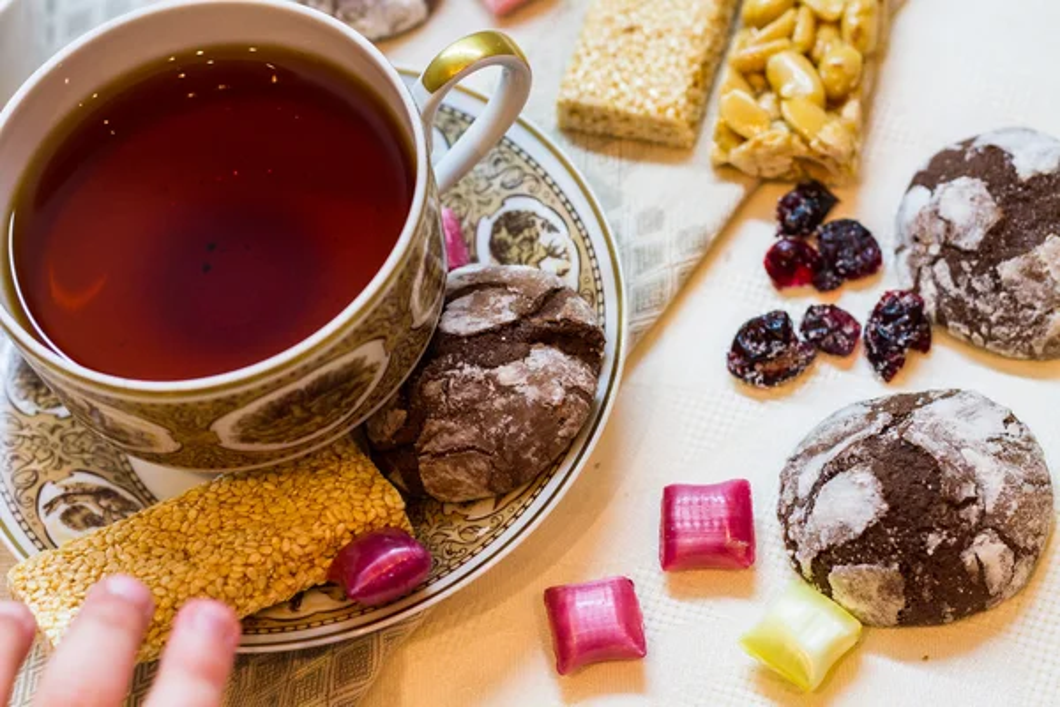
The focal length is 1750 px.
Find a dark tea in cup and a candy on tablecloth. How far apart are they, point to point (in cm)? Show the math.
Dark tea in cup: pixel (207, 212), depth ~ 33.2 cm
Candy on tablecloth: pixel (802, 635), depth ~ 33.5 cm
Difference across the image ~ 13.9 cm
Depth difference = 33.5 - 33.2 = 0.3 cm
Distance = sqrt(difference across the image**2 + depth difference**2) = sqrt(13.9**2 + 0.3**2) = 13.9 cm
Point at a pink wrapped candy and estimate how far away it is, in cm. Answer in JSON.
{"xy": [380, 566], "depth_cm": 32.2}
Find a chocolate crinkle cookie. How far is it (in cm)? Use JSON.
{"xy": [916, 508], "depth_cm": 33.4}
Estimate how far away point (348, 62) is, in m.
0.329
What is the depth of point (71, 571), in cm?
32.3
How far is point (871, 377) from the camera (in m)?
0.368
